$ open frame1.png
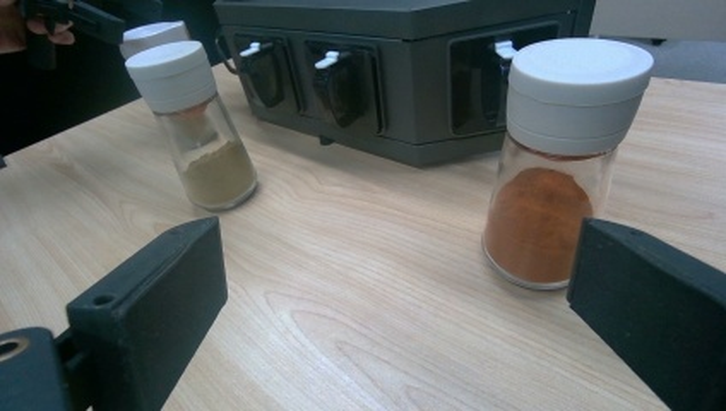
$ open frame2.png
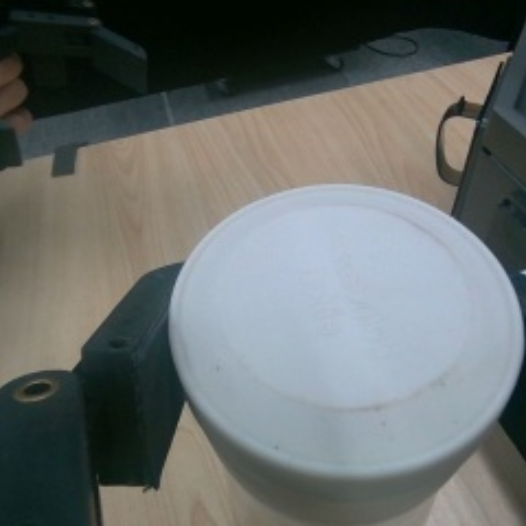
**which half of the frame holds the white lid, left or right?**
right

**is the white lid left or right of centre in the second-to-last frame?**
left

